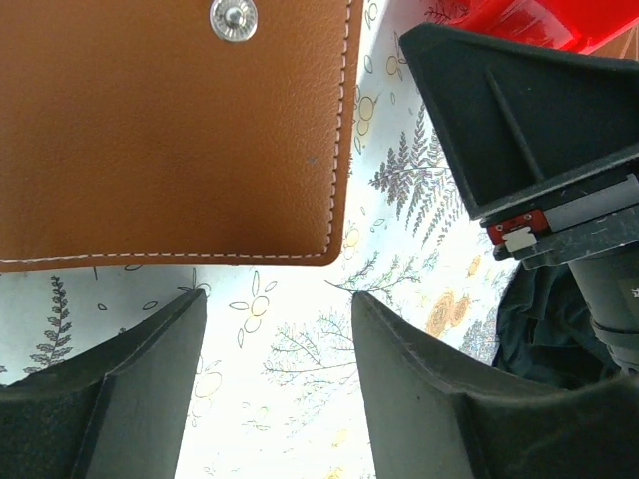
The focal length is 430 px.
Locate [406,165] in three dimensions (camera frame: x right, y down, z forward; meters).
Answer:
(0.045, -0.039, 0.230)

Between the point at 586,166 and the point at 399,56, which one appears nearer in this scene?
the point at 586,166

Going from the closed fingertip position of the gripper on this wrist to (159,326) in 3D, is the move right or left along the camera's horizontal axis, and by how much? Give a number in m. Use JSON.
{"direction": "left", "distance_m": 0.024}

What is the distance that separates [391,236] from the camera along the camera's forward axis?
240 mm

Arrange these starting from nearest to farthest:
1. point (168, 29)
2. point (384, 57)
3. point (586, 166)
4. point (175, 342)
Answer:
point (168, 29)
point (175, 342)
point (586, 166)
point (384, 57)

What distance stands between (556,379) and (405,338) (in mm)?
511

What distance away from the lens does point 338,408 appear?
0.831 ft

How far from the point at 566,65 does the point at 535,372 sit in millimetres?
462

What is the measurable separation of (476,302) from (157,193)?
356 mm

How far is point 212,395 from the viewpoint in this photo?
169mm

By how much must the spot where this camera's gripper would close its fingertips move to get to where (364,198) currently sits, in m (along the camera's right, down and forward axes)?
(0.036, -0.040, 0.061)

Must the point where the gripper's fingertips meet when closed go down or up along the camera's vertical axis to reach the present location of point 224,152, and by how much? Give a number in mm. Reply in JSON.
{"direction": "up", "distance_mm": 39}

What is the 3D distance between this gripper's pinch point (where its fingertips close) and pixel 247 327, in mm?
33

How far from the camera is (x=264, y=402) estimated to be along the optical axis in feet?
0.65

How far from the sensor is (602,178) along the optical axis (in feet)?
0.49

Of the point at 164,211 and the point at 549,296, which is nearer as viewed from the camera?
the point at 164,211

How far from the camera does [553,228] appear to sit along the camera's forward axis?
0.16m

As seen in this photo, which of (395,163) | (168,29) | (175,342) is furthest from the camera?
(395,163)

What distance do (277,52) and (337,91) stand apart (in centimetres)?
1.5

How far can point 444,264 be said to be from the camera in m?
0.31

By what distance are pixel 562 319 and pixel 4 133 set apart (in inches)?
20.88

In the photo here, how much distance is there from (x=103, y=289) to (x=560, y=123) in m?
0.15

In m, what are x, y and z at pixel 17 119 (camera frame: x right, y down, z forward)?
(-0.058, -0.023, 0.077)

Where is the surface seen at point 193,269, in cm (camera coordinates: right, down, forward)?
(-4.3, 1.0, 14.3)

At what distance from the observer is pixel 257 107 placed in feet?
0.29

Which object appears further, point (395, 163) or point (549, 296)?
point (549, 296)

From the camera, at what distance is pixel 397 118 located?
0.690 feet
